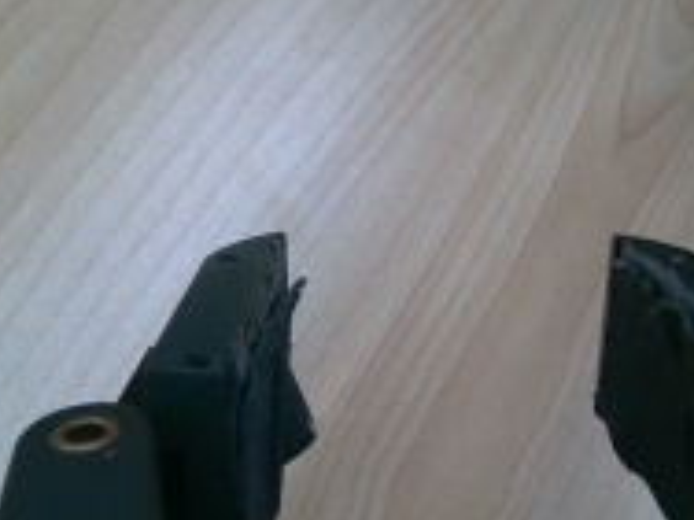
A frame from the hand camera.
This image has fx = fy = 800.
1. Would the point at (97, 481) be more than 0.16 m from the camera in this shot? Answer yes or no.
no
2. Give me the range from the camera to the point at (441, 488). (Unit: meters) Tell me briefly.
About 0.161 m from the camera.
3. Say whether the point at (378, 289) is located less than 0.11 m from the camera that shot this. Answer yes or no.
no
4. Is the point at (610, 407) farther from the camera than the point at (396, 455), or is it the other way around? Answer in a sentence.
I think the point at (396, 455).
5. Guess how far the point at (97, 178) is from the lens. (Unit: meters) Tell me briefly.
Close to 0.176 m.
